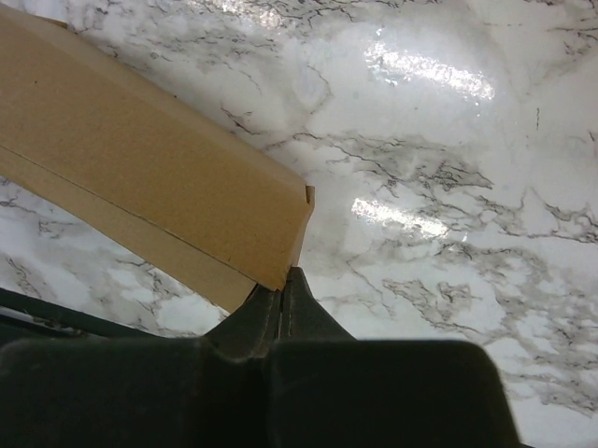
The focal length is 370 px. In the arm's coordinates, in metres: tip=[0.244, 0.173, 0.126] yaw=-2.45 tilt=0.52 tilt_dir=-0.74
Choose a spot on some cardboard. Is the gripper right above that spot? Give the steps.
Cardboard: at (103, 144)
Spot straight below the gripper: (305, 197)
Offset right in the image ≈ -0.078 m
Offset up in the image ≈ 0.050 m
Image right, in the arm's axes = (cos(yaw), sin(yaw)) = (cos(-2.45), sin(-2.45)) = (-0.770, -0.638)
Image up, in the arm's axes = (-sin(yaw), cos(yaw)) = (0.638, -0.770)
Move = offset right × image right + offset up × image up = -0.078 × (-0.770, -0.638) + 0.050 × (0.638, -0.770) = (0.092, 0.011) m
Goal = tip + move = (0.244, 0.173) + (0.092, 0.011) = (0.336, 0.184) m
Distance to move = √(0.092² + 0.011²) = 0.093 m
Lined up (within 0.02 m)? 0.093 ≥ 0.02, so no
